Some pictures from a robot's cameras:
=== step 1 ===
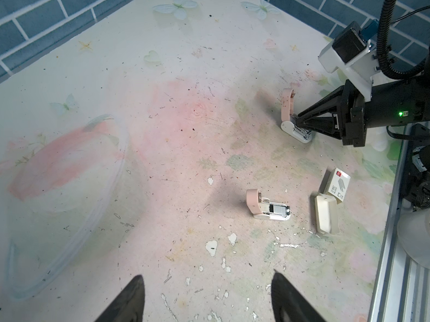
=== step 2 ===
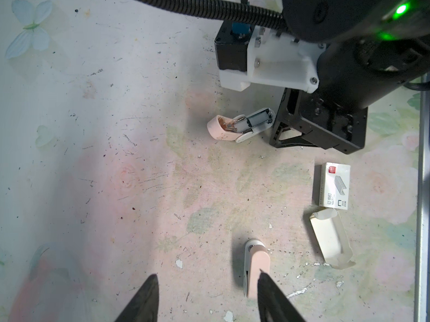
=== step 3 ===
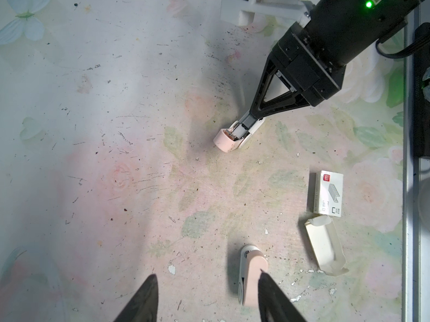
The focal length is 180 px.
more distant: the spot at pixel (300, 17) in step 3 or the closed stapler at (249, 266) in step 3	The closed stapler at (249, 266) in step 3.
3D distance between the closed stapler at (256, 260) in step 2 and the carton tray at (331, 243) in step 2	10 cm.
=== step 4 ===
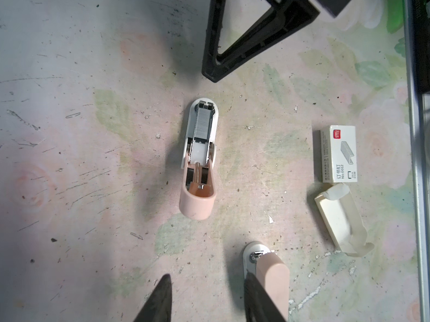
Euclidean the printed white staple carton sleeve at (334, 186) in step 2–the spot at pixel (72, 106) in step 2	40 cm.
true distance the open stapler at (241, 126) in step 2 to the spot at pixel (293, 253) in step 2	18 cm.
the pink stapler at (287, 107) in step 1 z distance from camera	35 cm.
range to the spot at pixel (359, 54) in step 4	23 cm.
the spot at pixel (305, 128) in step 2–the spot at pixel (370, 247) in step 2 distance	20 cm.
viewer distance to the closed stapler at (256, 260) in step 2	22 cm.
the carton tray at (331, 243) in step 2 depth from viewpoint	24 cm.
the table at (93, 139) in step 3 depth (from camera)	27 cm.
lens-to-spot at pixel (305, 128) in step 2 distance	17 cm.
